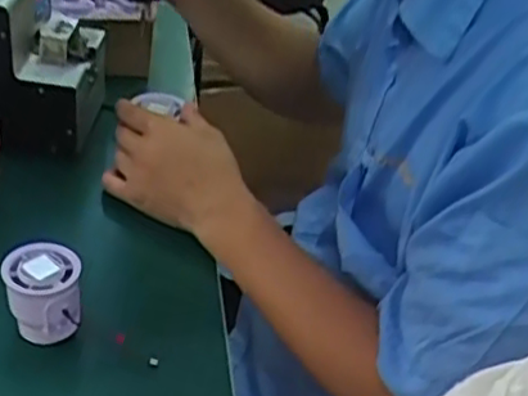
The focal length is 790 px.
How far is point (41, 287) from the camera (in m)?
0.533
